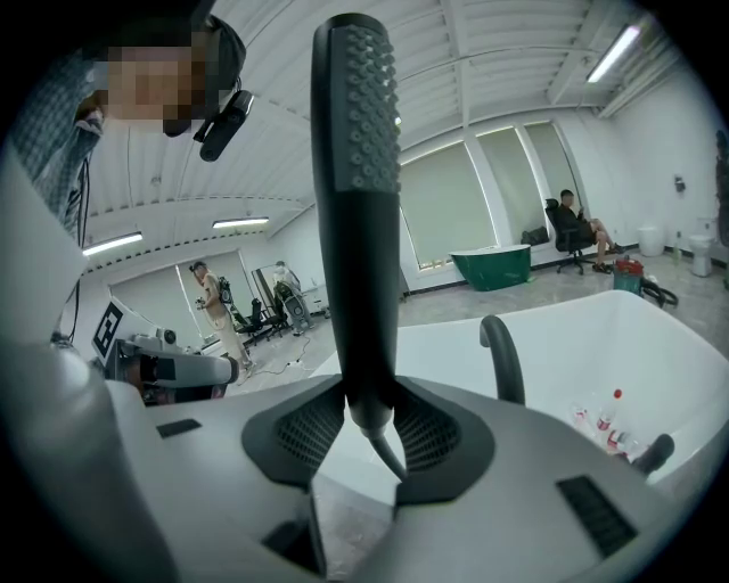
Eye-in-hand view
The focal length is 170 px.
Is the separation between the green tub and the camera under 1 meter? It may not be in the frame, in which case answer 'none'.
no
